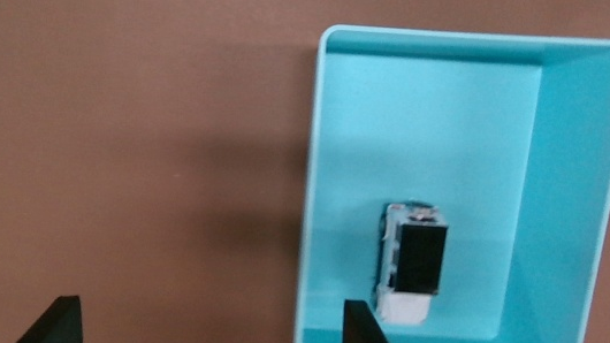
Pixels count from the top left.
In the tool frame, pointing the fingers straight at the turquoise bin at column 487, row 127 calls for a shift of 25.8 cm right and 4.9 cm up.
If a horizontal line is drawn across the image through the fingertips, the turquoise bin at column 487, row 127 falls above it.
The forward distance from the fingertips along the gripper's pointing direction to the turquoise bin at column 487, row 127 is 28.9 cm.
